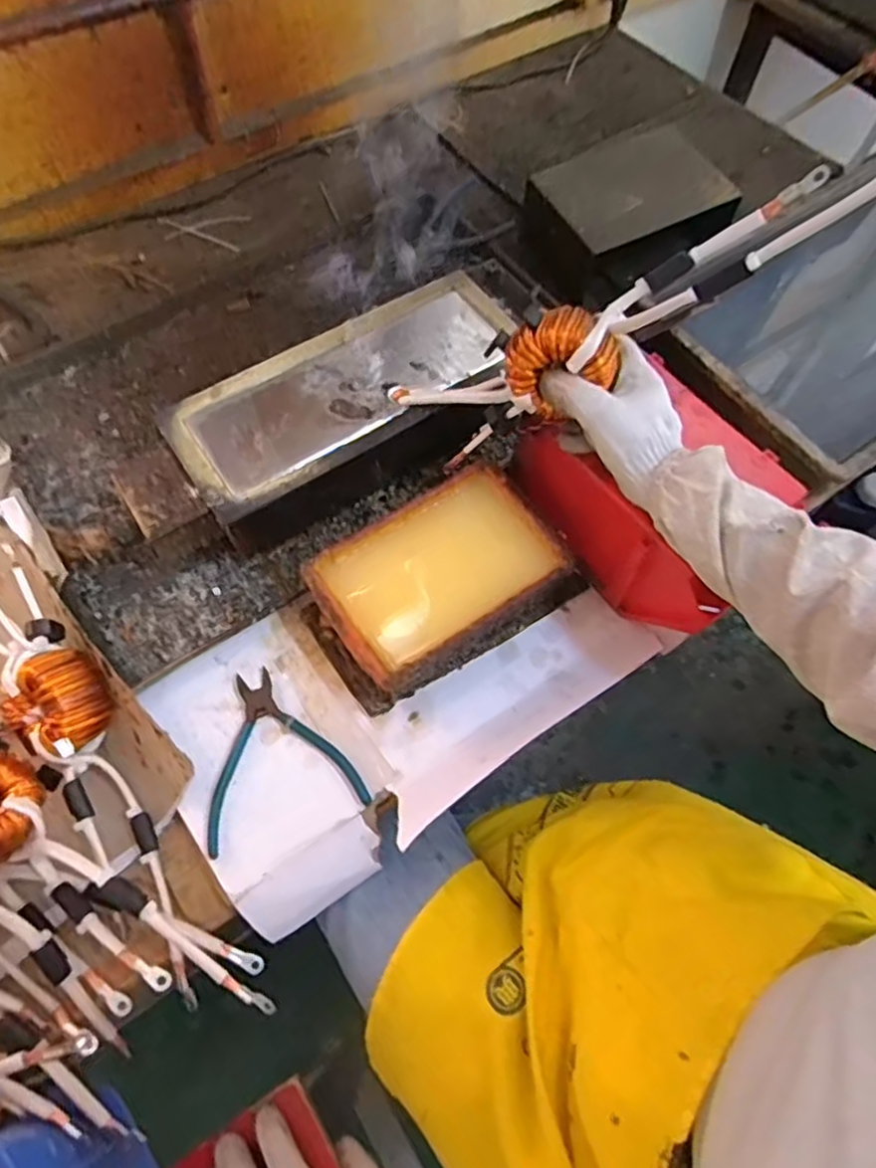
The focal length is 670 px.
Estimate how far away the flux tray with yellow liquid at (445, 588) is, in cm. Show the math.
Opposite edges: (335, 667), (558, 538)
True size parallel to the image plane ≈ 22.7 cm
Size in pixels = sqrt((558 - 335)^2 + (667 - 538)^2) = 258 px
Distance = focal length * true size / size in pixels = 670 * 22.7 / 258 = 58.9 cm
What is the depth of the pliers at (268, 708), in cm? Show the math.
Opposite edges: (264, 669), (211, 859)
True size parallel to the image plane ≈ 16.4 cm
Size in pixels = sqrt((264 - 211)^2 + (859 - 669)^2) = 197 px
Distance = focal length * true size / size in pixels = 670 * 16.4 / 197 = 55.8 cm
